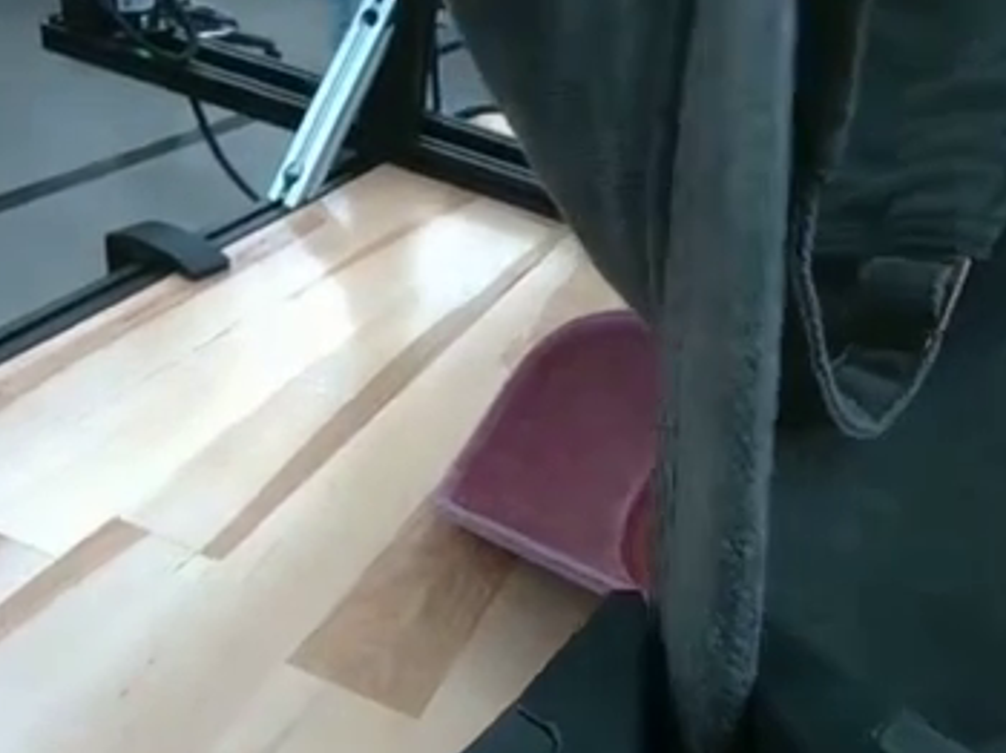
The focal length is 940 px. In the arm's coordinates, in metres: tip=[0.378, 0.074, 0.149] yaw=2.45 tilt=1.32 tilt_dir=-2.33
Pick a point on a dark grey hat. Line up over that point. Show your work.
Dark grey hat: pixel (863, 533)
Where the gripper would land: (673, 620)
Gap right in the image ≈ 0.039 m
Gap up in the image ≈ 0.042 m
Image right, in the arm's axes = (cos(yaw), sin(yaw)) = (cos(2.45), sin(2.45)) = (-0.770, 0.638)
Image up, in the arm's axes = (-sin(yaw), cos(yaw)) = (-0.638, -0.770)
Move = gap right · image right + gap up · image up = 0.039 · (-0.770, 0.638) + 0.042 · (-0.638, -0.770) = (-0.057, -0.007) m
Target = tip + move = (0.378, 0.074) + (-0.057, -0.007) = (0.321, 0.067) m
Distance to move = √((-0.057)² + (-0.007)²) = 0.057 m
Already lined up (within 0.02 m)? 0.057 ≥ 0.02, so no
